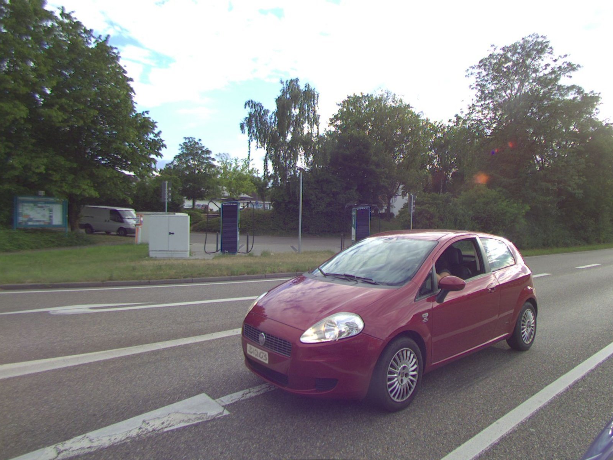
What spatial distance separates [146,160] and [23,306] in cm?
1776

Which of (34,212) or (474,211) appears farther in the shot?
(474,211)

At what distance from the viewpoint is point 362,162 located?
119ft

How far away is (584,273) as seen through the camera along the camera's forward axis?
12.3 m

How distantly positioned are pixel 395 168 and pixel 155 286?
126 feet

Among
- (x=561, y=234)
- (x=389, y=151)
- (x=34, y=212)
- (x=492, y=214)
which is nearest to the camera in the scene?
(x=34, y=212)

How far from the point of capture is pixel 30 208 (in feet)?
62.6

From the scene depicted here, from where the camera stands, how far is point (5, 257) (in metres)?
13.3

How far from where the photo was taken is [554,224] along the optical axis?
107 feet

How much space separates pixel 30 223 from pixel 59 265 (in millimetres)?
9456

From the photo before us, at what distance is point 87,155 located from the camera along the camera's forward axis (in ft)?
78.2

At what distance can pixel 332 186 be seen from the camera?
35.6 metres

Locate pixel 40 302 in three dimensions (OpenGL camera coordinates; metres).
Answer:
(-4.93, -1.29, -7.29)

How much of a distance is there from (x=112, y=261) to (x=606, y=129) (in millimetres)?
41300

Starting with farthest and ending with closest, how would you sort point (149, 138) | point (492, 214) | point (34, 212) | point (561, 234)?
point (561, 234)
point (492, 214)
point (149, 138)
point (34, 212)

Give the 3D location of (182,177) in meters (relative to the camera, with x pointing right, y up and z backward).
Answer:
(-14.05, 5.78, -44.02)

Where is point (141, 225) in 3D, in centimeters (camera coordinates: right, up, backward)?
(-888, 22, -2096)

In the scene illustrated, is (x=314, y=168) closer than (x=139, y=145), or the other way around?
(x=139, y=145)

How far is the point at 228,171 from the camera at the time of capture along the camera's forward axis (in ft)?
231

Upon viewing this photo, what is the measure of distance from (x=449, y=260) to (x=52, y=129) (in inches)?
886

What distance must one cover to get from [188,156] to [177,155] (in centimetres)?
131

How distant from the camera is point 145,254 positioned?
1525cm

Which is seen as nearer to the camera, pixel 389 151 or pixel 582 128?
pixel 582 128
